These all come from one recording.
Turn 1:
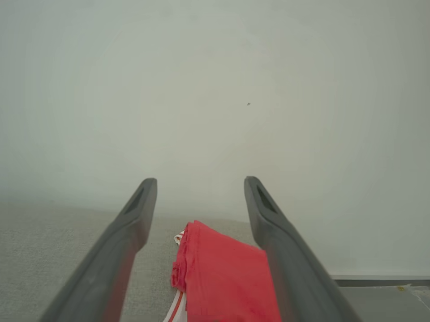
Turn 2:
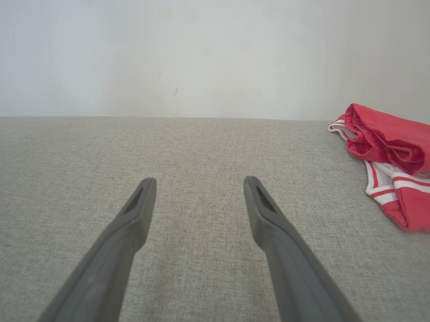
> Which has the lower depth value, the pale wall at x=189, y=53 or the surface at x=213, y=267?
surface at x=213, y=267
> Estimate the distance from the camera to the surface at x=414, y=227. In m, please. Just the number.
0.156
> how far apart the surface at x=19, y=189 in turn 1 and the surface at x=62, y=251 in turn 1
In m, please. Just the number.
0.326
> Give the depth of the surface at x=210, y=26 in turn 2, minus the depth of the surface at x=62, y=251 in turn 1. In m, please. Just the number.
0.166
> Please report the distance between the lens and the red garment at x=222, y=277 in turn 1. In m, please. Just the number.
0.240
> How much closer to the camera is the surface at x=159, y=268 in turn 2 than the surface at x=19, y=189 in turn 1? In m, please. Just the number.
0.337
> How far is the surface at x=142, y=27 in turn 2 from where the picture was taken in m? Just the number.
0.438
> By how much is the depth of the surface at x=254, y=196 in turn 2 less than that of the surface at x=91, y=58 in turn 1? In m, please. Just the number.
0.309
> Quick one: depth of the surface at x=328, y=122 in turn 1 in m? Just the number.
0.492
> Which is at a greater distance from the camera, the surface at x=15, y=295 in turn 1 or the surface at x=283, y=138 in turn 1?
surface at x=283, y=138 in turn 1
